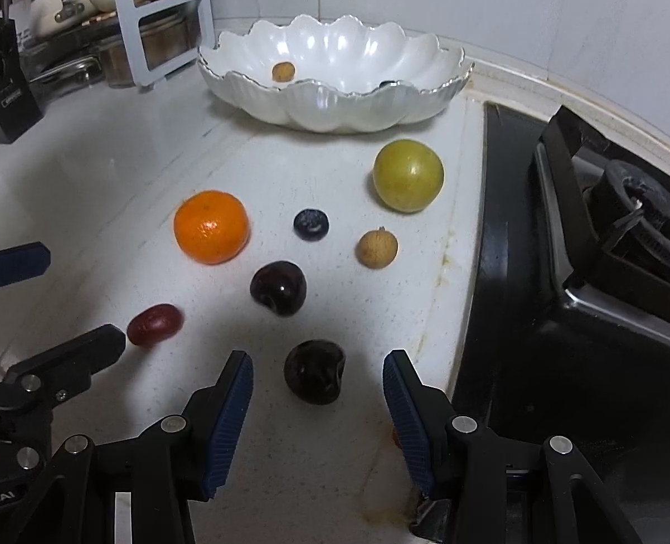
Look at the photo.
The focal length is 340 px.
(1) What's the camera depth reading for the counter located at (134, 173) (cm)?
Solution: 26.0cm
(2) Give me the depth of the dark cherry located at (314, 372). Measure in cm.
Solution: 14.2cm
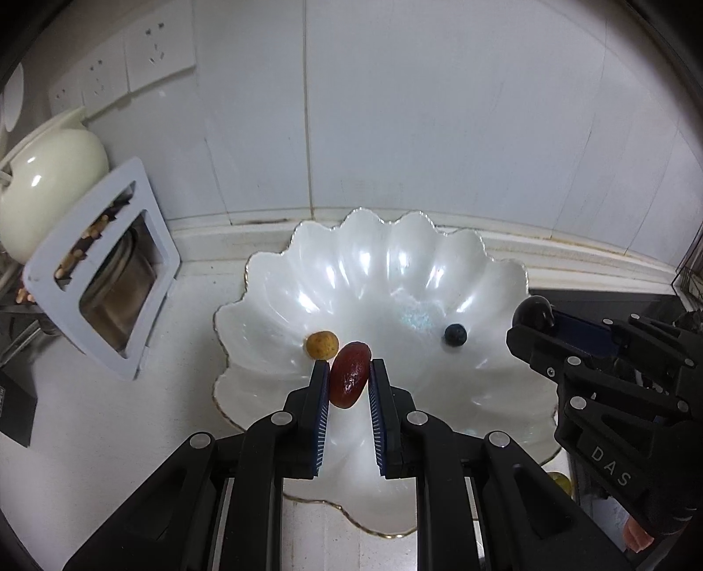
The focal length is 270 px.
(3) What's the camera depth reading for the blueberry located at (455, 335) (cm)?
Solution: 23.6cm
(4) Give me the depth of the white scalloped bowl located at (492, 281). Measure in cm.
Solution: 25.2cm
